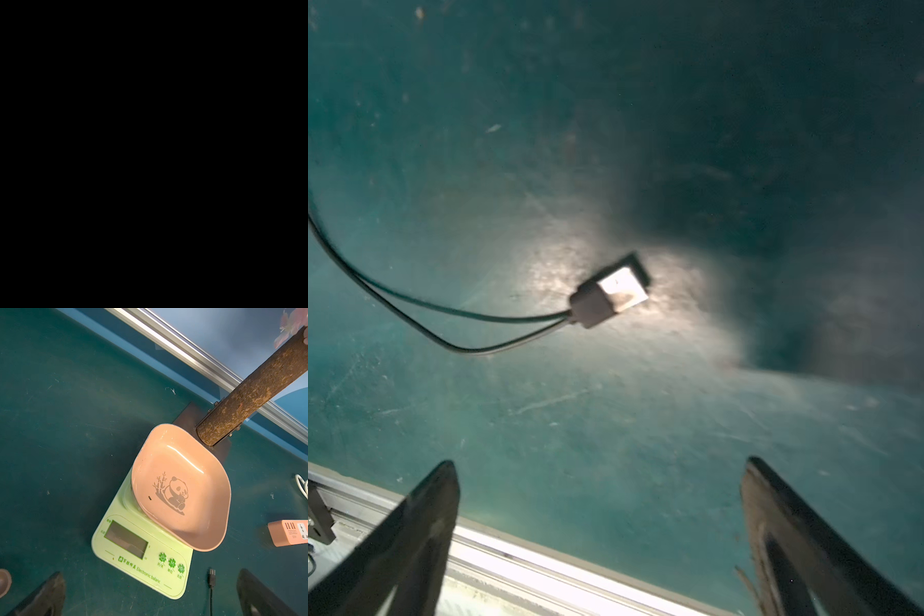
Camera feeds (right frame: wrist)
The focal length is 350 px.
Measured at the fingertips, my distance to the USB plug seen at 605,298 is 0.054 m.
